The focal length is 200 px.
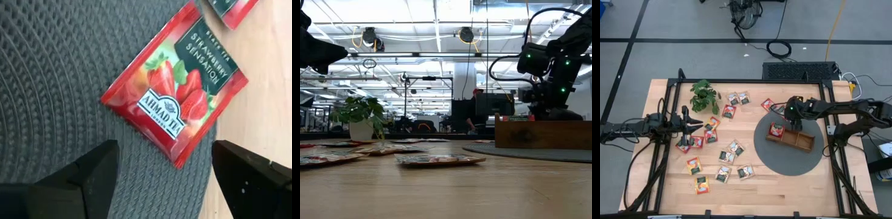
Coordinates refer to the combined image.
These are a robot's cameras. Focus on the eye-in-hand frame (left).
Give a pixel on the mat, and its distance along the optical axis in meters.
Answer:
(24, 91), 0.091 meters

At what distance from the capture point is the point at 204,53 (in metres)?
0.115

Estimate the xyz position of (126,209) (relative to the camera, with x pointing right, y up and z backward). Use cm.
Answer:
(-1.1, -5.8, -11.4)

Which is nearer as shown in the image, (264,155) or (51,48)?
(51,48)

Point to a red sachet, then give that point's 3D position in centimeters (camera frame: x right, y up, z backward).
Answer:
(175,100), at (1.6, 0.5, -11.1)

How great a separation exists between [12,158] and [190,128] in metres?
0.093

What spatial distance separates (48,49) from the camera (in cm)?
9.4

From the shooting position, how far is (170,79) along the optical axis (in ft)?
0.359

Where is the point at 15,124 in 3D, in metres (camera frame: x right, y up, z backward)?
(-0.060, -0.007, -0.091)

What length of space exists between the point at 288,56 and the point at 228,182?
12.6 centimetres

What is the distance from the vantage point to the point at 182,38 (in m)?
0.111

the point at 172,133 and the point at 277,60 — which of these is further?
the point at 277,60

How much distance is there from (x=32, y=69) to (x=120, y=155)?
6.1 centimetres

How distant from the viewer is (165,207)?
123mm

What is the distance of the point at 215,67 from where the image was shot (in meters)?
0.119

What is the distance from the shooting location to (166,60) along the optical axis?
108mm

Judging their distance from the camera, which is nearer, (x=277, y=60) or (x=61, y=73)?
(x=61, y=73)

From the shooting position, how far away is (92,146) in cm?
10.4

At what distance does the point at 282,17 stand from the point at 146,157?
147mm
